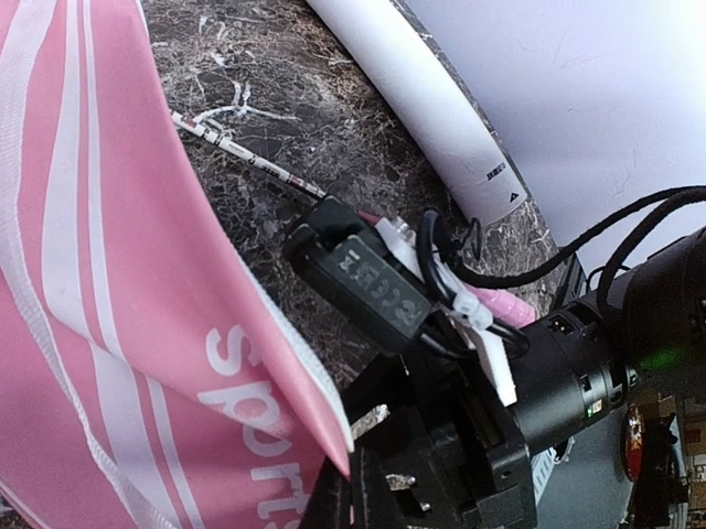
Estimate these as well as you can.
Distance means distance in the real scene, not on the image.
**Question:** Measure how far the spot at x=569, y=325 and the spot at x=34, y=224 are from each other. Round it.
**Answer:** 24 cm

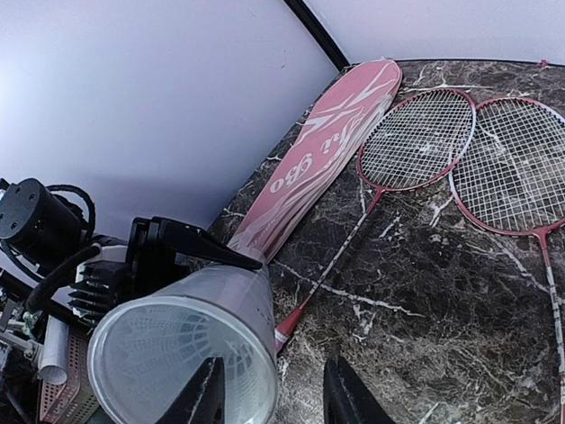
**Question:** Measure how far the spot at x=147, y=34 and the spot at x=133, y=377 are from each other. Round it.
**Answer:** 69 cm

